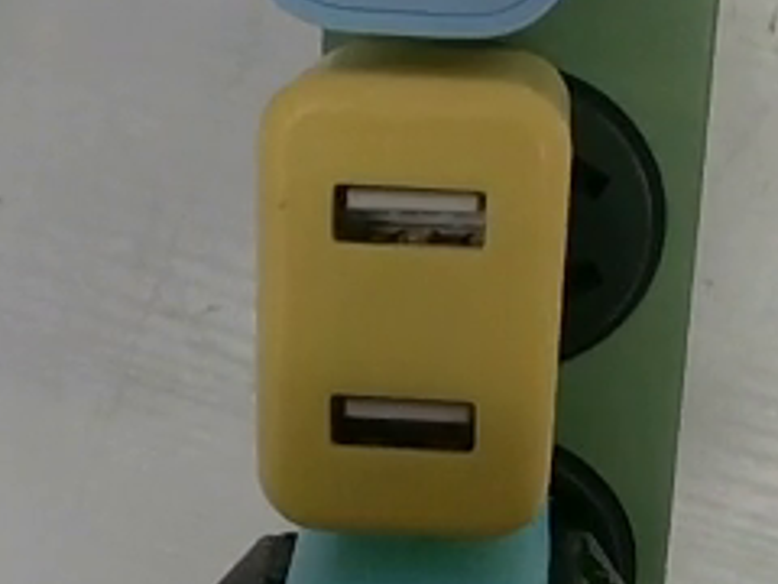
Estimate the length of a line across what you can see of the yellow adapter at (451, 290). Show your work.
Actual size ≈ 2.4 cm
Edges: (260, 290), (562, 290)
Size in the image = 562 - 260 = 302 px
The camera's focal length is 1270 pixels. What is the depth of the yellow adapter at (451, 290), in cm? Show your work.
Distance = focal length × actual size / size in the image = 1270 × 2.4 / 302 = 10.1 cm
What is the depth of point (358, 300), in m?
0.10
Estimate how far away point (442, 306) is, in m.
0.10
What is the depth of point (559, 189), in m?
0.10
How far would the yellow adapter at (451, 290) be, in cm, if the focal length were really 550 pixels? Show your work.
Distance = focal length × actual size / size in the image = 550 × 2.4 / 302 = 4.4 cm
